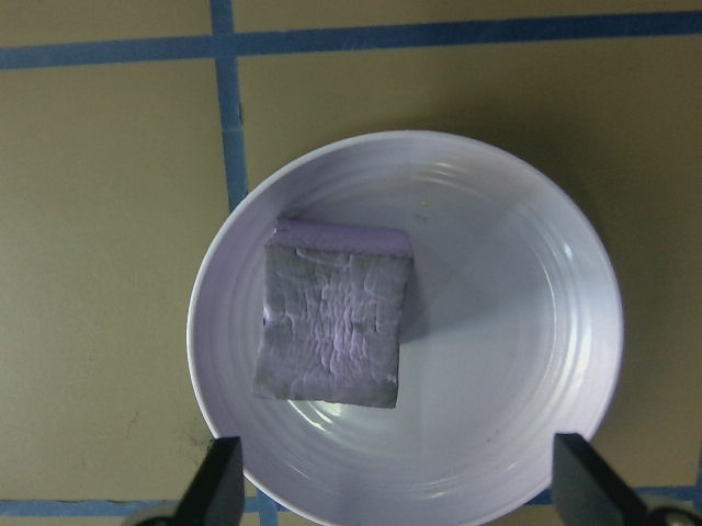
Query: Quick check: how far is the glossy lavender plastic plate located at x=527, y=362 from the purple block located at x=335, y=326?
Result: About 0.111m.
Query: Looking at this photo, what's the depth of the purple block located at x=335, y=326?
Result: About 0.198m.
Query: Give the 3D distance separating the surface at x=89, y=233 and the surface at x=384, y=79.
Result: About 0.159m.
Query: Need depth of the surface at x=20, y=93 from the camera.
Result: About 0.233m.
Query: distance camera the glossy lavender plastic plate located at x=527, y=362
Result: About 0.253m.
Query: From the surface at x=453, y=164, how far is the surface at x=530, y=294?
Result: About 0.075m.
